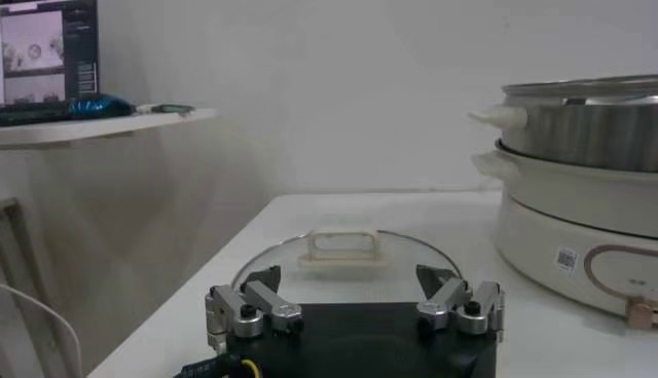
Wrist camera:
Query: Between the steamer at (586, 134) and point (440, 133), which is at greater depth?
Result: point (440, 133)
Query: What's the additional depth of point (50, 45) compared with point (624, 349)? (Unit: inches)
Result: 16.6
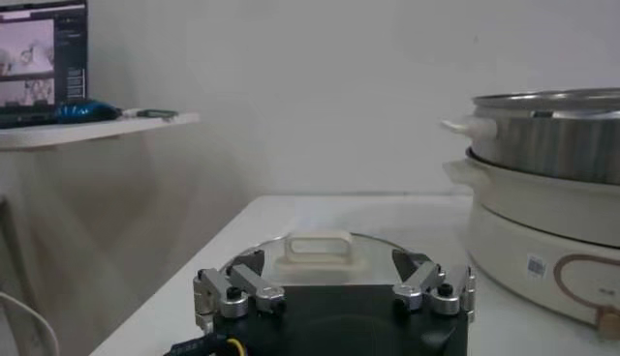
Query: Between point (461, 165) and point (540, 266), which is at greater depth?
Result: point (461, 165)
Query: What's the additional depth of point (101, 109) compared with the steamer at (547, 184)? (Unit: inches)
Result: 8.1
